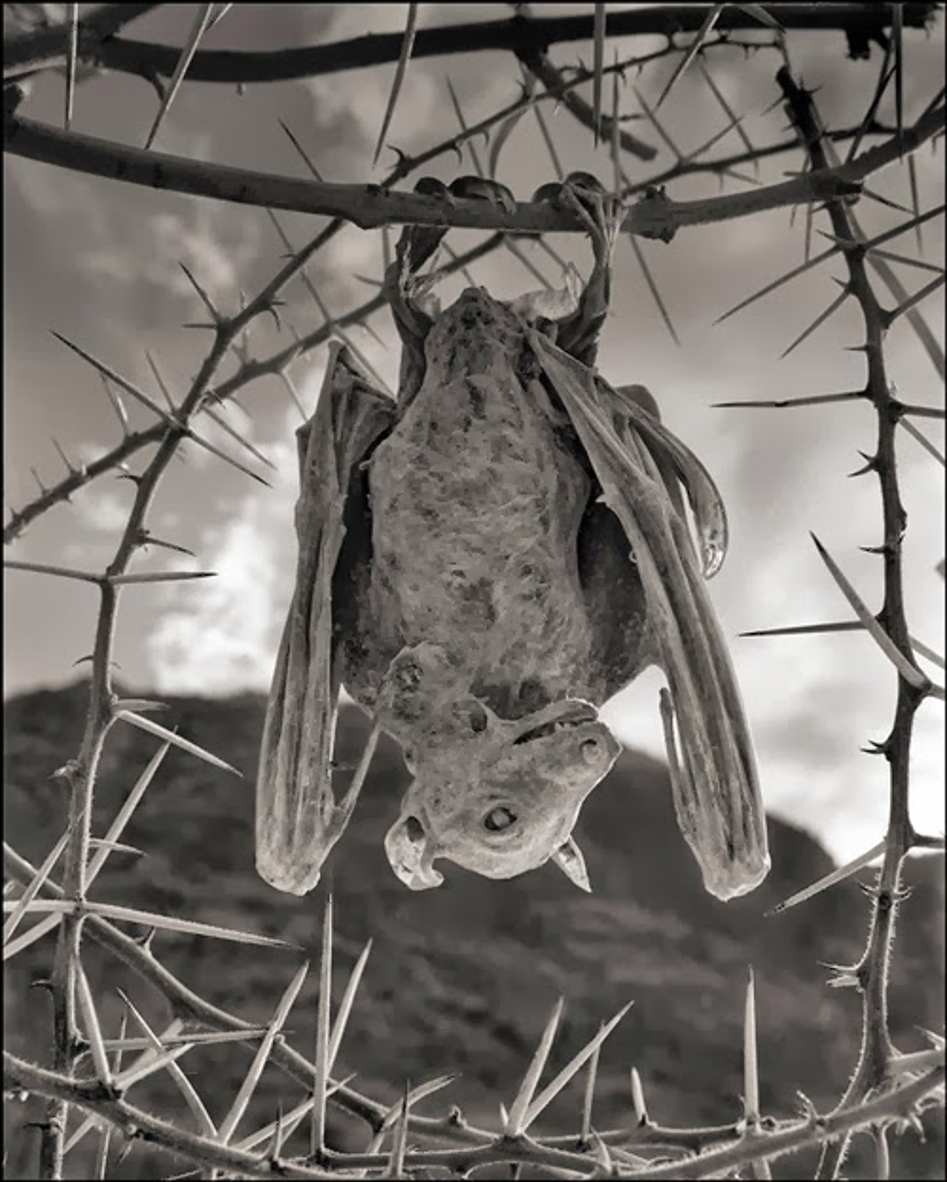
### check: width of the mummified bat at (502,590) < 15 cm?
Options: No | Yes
Yes

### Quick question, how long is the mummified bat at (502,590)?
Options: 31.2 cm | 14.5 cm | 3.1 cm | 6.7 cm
14.5 cm

